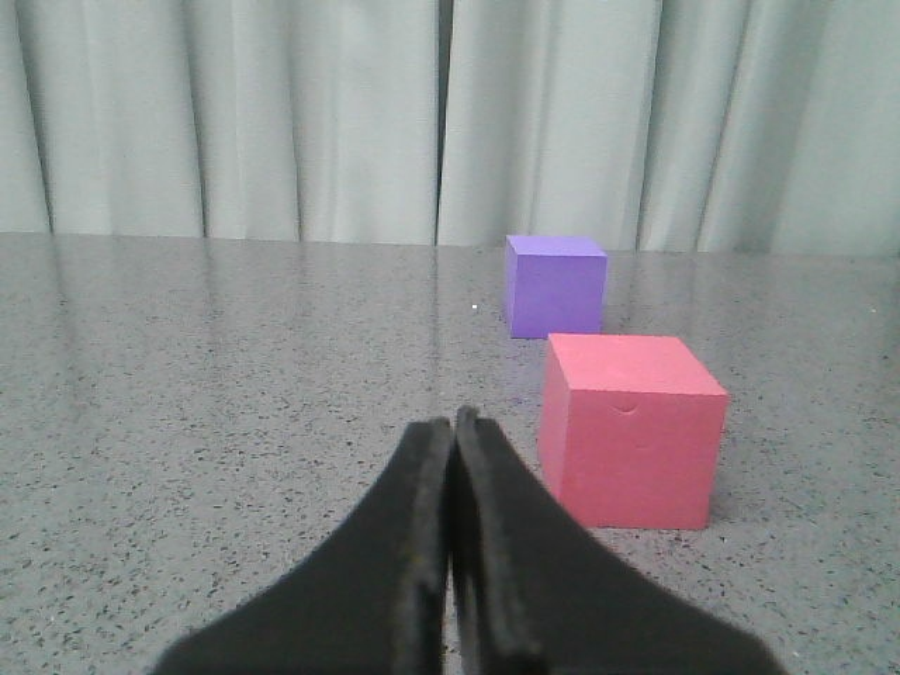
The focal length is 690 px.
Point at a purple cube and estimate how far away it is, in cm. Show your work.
Position in the image: (554, 273)
Opposite edges: (506, 286), (602, 286)
Apparent size = 602 - 506 = 96 px
True size ≈ 6.4 cm
Depth = focal length · true size / apparent size = 690 · 6.4 / 96 = 46.0 cm
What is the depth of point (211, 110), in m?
0.688
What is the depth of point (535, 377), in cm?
41.5
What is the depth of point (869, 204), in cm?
73.1
